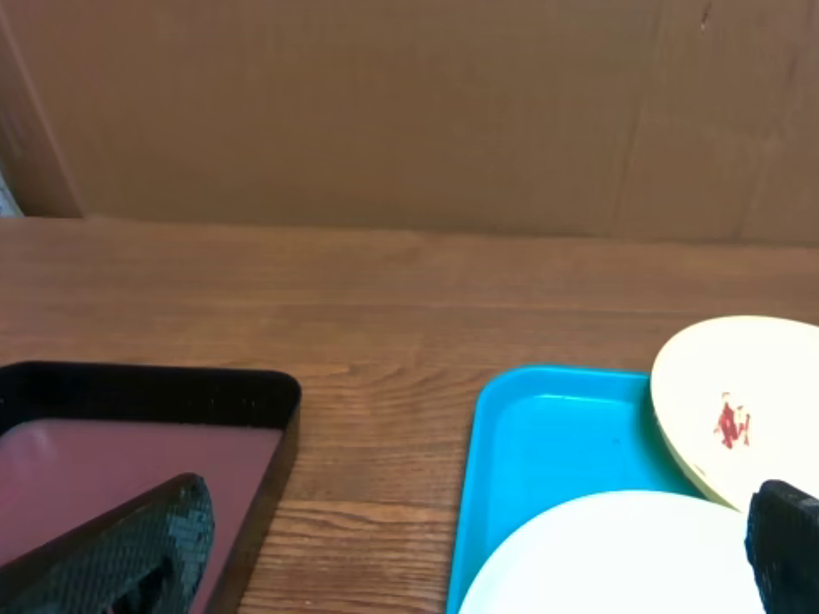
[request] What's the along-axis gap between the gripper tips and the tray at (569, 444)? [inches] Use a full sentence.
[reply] For the fingertips to be even with the tray at (569, 444), the arm must advance 7.7 inches.
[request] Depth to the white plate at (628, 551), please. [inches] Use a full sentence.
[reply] In this image, the depth of the white plate at (628, 551) is roughly 10.3 inches.
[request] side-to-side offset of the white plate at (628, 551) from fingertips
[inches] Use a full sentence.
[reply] The left/right gap between the gripper fingers and the white plate at (628, 551) measures 2.8 inches right.
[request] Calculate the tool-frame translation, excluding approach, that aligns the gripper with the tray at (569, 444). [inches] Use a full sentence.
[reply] In the tool frame, pointing the fingers straight at the tray at (569, 444) calls for a shift of 2.1 inches right and 5.9 inches down.
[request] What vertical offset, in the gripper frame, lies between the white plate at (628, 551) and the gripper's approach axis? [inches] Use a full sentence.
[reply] The TCP, moving up or down in the tool frame to center on the white plate at (628, 551), needs to go 5.8 inches down.
